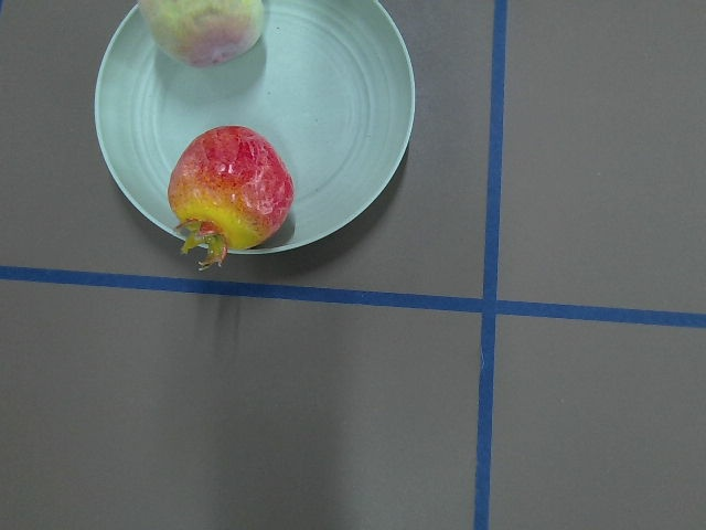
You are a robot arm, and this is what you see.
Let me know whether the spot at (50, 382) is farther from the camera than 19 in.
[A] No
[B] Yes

A

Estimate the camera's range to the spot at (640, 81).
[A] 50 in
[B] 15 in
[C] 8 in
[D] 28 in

B

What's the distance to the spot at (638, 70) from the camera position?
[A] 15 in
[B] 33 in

A

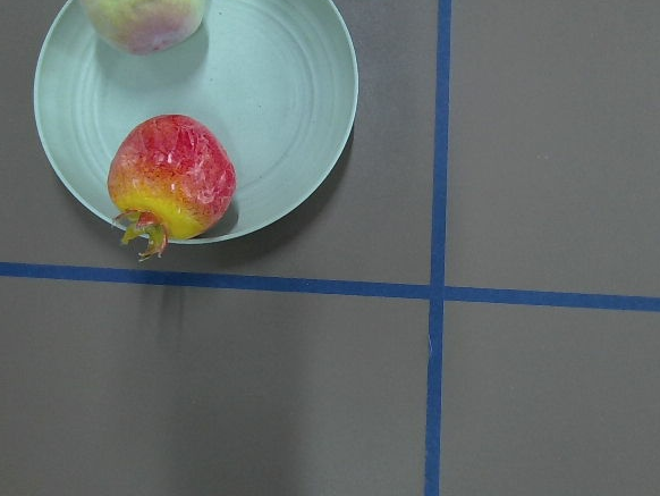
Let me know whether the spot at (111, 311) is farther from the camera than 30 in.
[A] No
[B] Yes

A

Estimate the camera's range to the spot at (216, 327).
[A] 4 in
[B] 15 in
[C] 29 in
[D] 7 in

B

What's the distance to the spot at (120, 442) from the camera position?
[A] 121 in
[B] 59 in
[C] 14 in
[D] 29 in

C

